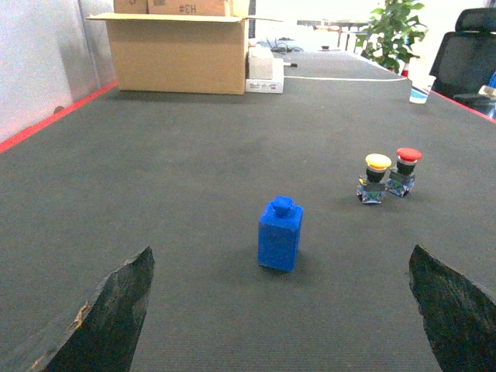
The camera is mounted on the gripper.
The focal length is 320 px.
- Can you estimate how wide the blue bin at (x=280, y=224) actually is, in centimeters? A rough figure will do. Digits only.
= 5
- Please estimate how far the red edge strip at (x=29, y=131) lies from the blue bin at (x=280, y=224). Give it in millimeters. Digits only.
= 779
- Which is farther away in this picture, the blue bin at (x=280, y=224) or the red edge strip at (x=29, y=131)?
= red edge strip
